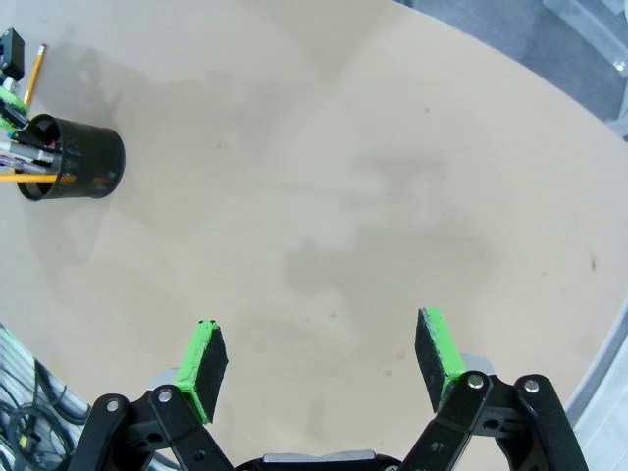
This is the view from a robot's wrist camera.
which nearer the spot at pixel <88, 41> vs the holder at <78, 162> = holder at <78, 162>
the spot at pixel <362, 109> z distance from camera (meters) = 0.31
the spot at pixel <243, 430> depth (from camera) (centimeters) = 36
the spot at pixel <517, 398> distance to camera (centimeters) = 8
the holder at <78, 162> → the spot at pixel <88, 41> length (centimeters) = 20
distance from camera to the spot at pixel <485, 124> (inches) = 12
